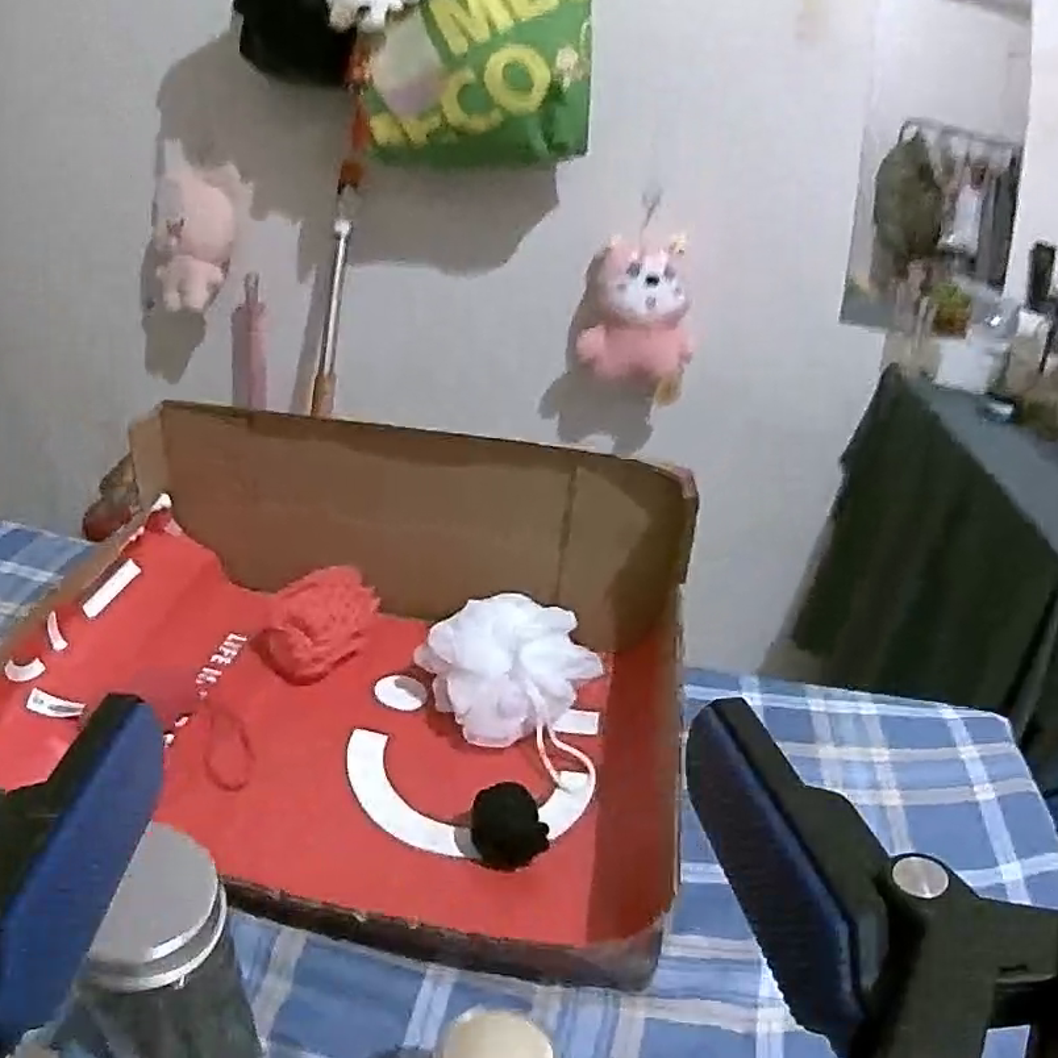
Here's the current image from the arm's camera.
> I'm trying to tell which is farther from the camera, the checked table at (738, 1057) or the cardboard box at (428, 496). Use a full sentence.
Comparing how far the checked table at (738, 1057) and the cardboard box at (428, 496) are from the camera, the farther is the cardboard box.
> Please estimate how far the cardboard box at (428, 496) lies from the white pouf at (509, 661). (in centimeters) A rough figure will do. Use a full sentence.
distance from the cardboard box at (428, 496) to the white pouf at (509, 661) is roughly 12cm
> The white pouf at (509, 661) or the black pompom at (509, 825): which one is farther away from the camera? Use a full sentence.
Checking the white pouf at (509, 661) against the black pompom at (509, 825), the farther from the camera turns out to be the white pouf.
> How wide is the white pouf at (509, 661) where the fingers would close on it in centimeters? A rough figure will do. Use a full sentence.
Side to side, the width of the white pouf at (509, 661) is about 9cm.
